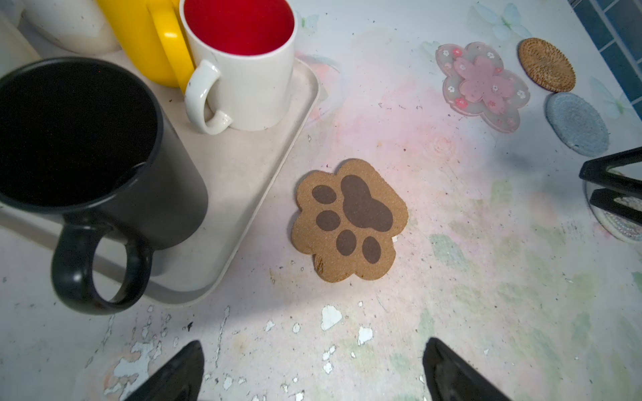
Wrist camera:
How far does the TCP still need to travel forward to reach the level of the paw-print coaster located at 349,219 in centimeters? ~14.1 centimeters
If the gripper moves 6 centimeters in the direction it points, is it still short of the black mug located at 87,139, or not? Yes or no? yes
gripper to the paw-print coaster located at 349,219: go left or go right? right
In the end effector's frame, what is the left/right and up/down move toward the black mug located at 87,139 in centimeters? 15.2 centimeters left, 6.2 centimeters up
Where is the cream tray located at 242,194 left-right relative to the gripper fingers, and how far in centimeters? 6.8 centimeters left
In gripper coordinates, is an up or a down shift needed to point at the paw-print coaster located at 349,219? down
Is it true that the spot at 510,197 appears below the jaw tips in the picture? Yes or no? no
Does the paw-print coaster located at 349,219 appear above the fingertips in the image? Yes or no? yes
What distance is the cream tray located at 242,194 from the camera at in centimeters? ~21.5 centimeters
